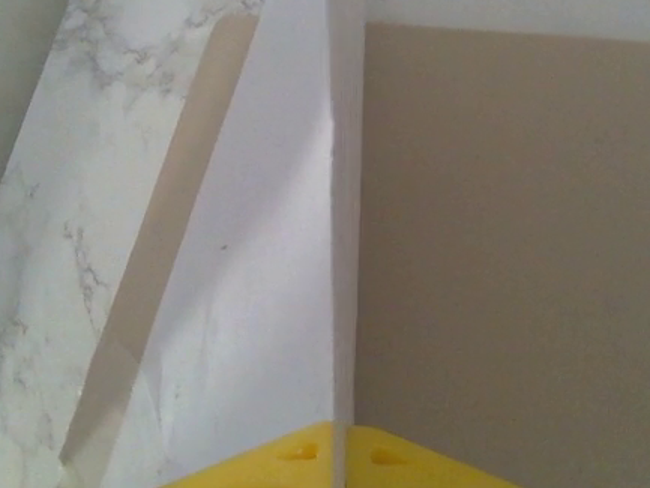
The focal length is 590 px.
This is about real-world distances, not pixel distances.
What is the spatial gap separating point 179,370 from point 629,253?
0.544 feet

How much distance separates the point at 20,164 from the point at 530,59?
0.381m

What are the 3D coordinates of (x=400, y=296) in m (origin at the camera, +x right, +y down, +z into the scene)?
(0.020, 0.014, 0.158)

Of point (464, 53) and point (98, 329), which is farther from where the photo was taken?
point (98, 329)

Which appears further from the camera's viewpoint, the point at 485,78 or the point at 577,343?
the point at 485,78

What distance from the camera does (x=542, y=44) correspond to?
0.460 feet

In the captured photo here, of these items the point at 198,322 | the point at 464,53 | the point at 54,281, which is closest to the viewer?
the point at 464,53

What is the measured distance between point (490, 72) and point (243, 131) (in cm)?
10.5

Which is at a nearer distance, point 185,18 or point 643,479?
point 643,479

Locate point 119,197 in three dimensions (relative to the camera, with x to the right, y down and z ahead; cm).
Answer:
(-10.1, -2.3, 29.2)

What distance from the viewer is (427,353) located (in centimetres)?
14.8

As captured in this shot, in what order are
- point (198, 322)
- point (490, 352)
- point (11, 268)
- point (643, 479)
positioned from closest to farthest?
point (643, 479) < point (490, 352) < point (198, 322) < point (11, 268)

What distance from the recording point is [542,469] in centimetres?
12.3

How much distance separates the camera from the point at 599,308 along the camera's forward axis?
0.395 feet

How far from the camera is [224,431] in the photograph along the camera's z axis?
0.658ft

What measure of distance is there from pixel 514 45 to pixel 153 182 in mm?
177

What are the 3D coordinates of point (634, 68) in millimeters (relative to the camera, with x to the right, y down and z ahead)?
(67, -38, 124)

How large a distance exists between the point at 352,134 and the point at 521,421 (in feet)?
0.316

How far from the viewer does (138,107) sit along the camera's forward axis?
29.6 centimetres

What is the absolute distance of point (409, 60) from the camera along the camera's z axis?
17.1 cm

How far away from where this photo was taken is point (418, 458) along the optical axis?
0.257ft

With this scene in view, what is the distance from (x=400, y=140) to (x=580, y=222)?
5.9 cm

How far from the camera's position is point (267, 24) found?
8.97 inches
